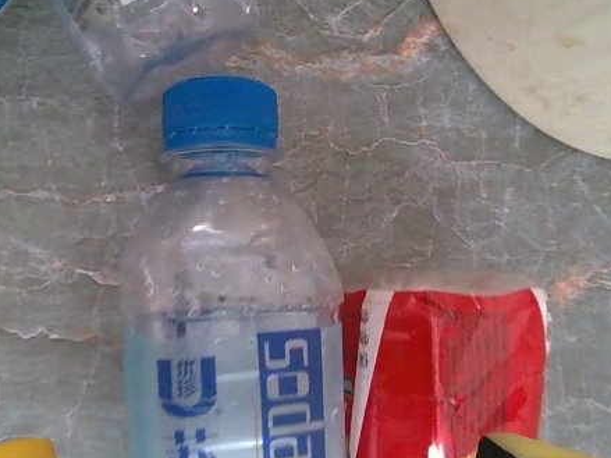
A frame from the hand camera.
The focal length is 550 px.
If you measured straight from the red-labelled bottle seen at <443, 401> to the blue cap seen at <221, 114> with a ruler, what would you get?
a. 9 cm
b. 5 cm
c. 3 cm
a.
If you measured straight from the surface at <178, 199> to the bin seen at <568, 39> with a ruler, what would you get?
a. 13 cm
b. 21 cm
a.
If you measured straight from the surface at <92, 180> to the surface at <67, 195> with a ruler, what would you get? Report lengths in centimeters. Round it.
1 cm.
If you measured straight from the surface at <409, 46> to the surface at <304, 446> with a ruler, what would you get?
a. 8 cm
b. 15 cm
b.
If you measured straight from the surface at <283, 265> to the surface at <432, 411> with a ruler, what would you get?
a. 5 cm
b. 3 cm
a.
